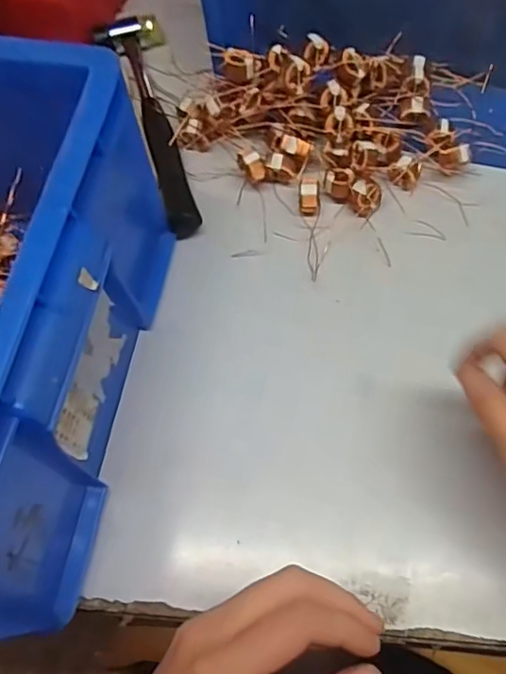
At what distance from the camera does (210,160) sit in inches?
19.12

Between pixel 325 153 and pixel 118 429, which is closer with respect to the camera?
pixel 118 429

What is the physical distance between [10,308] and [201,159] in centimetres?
27.9

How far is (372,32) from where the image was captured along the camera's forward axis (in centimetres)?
48.6

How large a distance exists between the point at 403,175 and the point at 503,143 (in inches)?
3.54

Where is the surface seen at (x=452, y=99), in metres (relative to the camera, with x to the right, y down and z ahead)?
(0.166, -0.192, 0.444)

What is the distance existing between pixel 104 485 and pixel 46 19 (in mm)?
409

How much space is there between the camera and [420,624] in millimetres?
293

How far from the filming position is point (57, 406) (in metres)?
0.268

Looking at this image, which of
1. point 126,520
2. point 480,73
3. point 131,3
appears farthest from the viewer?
point 131,3

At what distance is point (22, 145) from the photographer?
1.245 ft

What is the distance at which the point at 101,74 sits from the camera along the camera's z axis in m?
0.316

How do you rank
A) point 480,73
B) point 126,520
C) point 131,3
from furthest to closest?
1. point 131,3
2. point 480,73
3. point 126,520

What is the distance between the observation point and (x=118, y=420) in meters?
0.381

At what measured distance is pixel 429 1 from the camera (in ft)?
1.425

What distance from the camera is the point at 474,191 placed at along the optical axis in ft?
1.488

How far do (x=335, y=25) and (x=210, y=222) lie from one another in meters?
0.203

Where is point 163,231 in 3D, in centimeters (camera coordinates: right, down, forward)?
(-6.3, -7.6, 43.1)

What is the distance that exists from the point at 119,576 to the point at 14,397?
0.156 m

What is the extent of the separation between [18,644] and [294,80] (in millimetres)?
1017

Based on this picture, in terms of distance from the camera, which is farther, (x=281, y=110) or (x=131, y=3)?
(x=131, y=3)

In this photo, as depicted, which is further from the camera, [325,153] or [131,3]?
[131,3]

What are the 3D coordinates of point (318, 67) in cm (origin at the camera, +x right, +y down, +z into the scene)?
(5.5, -20.4, 43.8)
